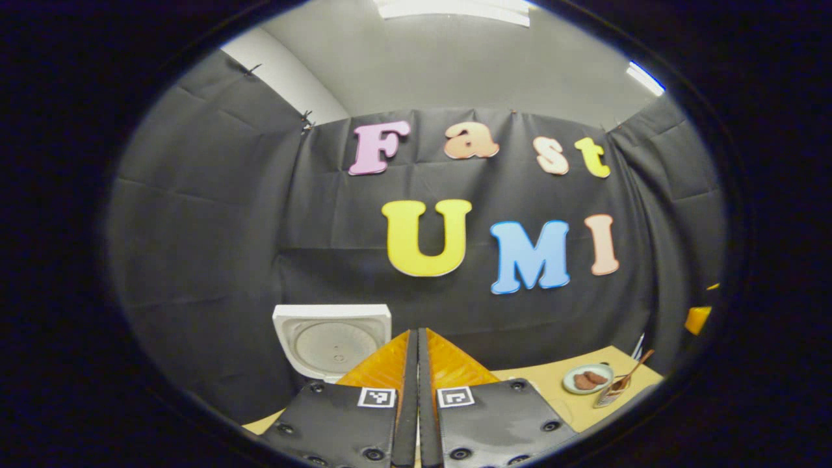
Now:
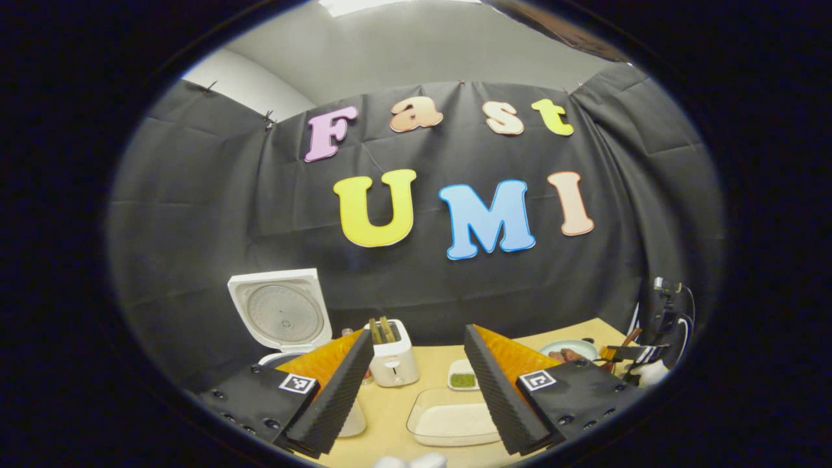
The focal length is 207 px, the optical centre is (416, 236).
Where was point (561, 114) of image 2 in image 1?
[600, 155]
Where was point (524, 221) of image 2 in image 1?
[563, 261]
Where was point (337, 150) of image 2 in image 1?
[386, 167]
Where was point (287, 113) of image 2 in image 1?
[325, 116]
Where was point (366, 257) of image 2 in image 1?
[409, 284]
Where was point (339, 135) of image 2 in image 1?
[389, 151]
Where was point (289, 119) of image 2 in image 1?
[330, 124]
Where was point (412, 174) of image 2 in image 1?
[467, 206]
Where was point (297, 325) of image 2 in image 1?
[351, 360]
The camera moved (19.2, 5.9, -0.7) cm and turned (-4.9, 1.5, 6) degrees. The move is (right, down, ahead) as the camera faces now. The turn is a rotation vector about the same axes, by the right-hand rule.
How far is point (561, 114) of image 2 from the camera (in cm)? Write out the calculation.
Same point in image 1: (600, 155)
Lens distortion: too large to triangulate
Depth by eye ≈ 78.3 cm
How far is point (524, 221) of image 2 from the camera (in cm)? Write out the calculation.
Same point in image 1: (563, 261)
Lens distortion: too large to triangulate
Depth by eye ≈ 80.7 cm
